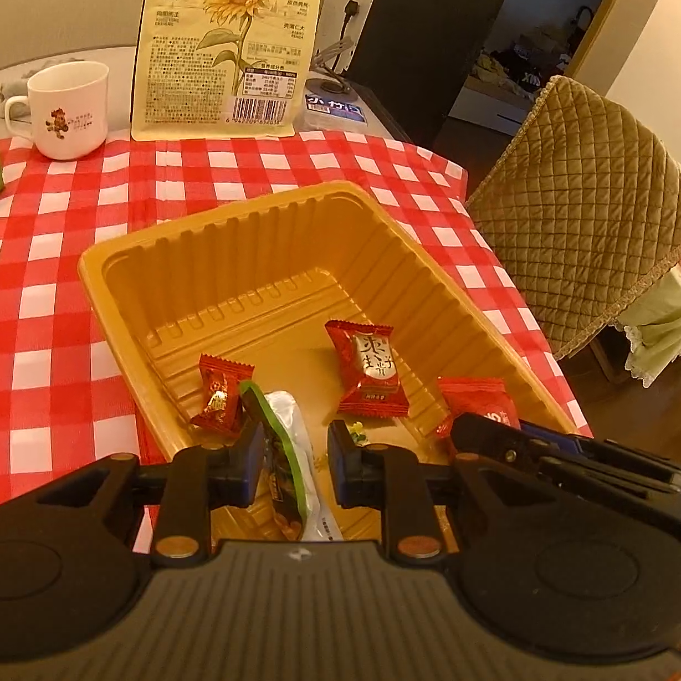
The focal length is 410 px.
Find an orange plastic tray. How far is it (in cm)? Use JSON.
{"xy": [240, 281], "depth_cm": 29.0}
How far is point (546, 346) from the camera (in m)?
0.36
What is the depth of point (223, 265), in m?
0.27
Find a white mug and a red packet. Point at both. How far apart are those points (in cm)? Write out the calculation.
White mug: pixel (65, 98), depth: about 28.7 cm
Red packet: pixel (369, 375), depth: about 25.2 cm
Difference across the image: about 34.8 cm
Depth difference = 28.7 - 25.2 = 3.5 cm
Total distance = sqrt(difference across the image^2 + depth difference^2) = sqrt(34.8^2 + 3.5^2) = 35.0 cm
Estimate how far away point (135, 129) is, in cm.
38.1
